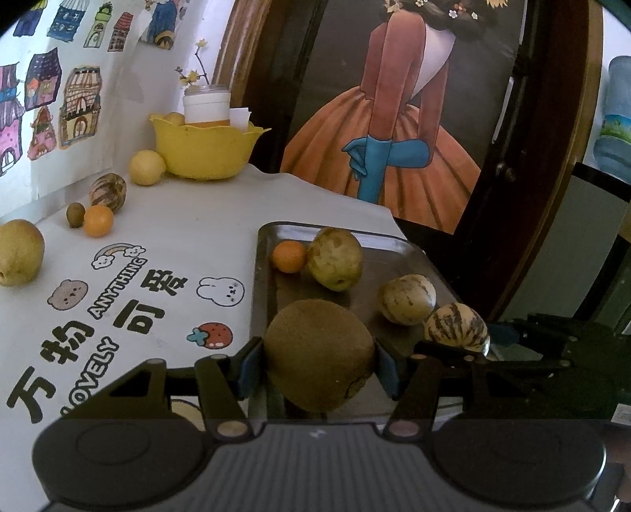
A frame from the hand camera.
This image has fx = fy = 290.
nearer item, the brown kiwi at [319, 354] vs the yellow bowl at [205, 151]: The brown kiwi.
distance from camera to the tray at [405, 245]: 37 cm.
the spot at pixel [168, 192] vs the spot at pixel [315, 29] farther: The spot at pixel [315, 29].
